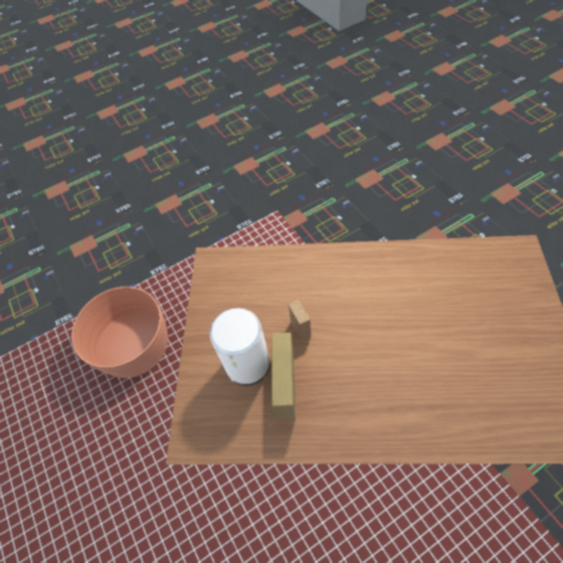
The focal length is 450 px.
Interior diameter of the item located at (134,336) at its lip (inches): 5.0
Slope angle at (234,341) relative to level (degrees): 0
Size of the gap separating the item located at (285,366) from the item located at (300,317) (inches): 0.8
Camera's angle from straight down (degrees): 33
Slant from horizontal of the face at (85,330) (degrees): 83
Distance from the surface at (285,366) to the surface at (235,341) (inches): 3.2
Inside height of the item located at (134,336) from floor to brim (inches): 2.5
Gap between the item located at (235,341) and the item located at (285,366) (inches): 0.3
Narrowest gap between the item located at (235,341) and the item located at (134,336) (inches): 3.6
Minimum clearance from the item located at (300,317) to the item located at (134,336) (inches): 7.3
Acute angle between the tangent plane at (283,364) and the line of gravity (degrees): 90
